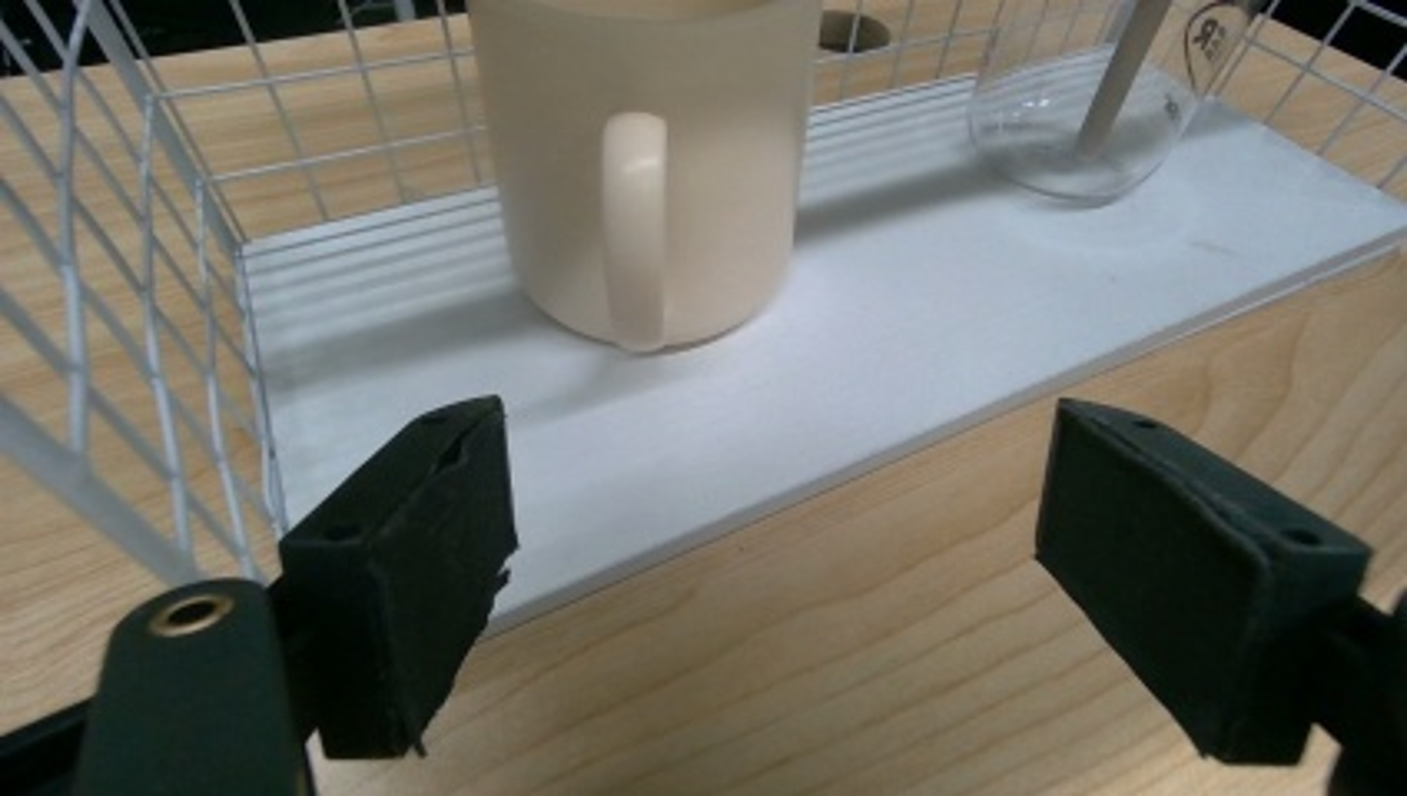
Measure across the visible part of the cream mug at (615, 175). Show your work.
Physical size ≈ 7.6 cm
Opposite edges: (496, 175), (798, 175)
Size in the image = 798 − 496 = 302 px
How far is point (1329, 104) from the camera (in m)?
0.355
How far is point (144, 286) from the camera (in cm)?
14.5
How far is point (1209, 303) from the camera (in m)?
0.230
